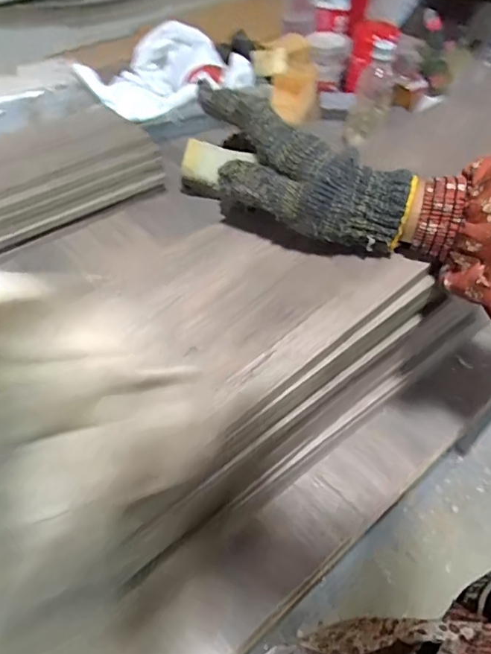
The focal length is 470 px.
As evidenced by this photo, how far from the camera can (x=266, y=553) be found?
0.396 meters

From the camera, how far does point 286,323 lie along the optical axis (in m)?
0.294

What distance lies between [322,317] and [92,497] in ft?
0.668

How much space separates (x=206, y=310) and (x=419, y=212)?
15.0cm

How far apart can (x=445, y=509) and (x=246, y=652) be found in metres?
1.097

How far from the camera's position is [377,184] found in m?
0.307

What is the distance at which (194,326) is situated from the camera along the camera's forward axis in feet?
0.974

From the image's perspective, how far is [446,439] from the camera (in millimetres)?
477

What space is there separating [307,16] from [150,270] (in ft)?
3.944

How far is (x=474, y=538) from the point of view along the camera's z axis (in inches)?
48.71

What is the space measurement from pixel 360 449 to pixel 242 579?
0.162m

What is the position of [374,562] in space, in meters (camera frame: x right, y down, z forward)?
(0.317, 0.580, 1.161)

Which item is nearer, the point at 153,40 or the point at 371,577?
the point at 153,40

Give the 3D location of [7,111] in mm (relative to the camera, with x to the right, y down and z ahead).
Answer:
(-397, -359, 785)

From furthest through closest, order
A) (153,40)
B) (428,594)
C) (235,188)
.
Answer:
(428,594) → (153,40) → (235,188)

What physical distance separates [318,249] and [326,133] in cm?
64.5

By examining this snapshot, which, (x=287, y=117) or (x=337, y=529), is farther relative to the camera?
(x=287, y=117)

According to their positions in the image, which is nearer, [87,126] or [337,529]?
[337,529]

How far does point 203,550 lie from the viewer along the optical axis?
379 mm

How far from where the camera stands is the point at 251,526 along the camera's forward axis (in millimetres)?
405

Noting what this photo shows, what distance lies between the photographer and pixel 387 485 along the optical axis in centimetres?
43.6

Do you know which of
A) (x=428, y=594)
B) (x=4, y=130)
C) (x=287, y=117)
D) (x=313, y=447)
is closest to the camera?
(x=313, y=447)

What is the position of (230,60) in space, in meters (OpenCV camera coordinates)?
(-0.031, -0.557, 0.989)
